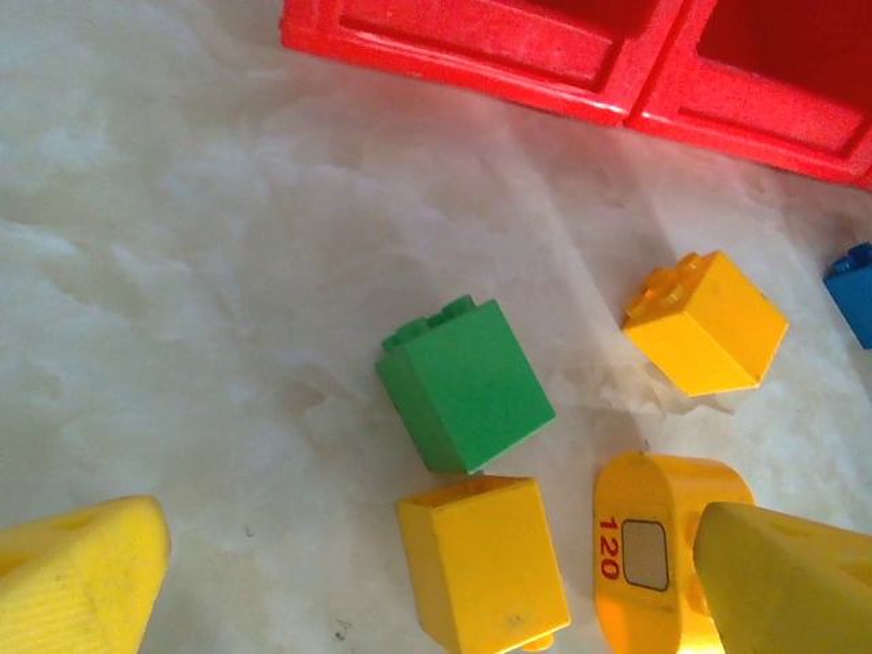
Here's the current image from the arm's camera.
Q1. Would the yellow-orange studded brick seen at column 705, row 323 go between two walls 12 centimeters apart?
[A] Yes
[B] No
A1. A

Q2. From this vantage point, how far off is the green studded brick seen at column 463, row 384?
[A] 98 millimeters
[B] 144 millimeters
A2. B

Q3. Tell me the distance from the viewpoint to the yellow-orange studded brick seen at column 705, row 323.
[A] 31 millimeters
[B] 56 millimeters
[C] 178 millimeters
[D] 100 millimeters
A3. C

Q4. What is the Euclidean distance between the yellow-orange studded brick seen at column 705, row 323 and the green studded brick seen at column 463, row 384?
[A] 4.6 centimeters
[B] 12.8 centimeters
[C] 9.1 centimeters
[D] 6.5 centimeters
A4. C

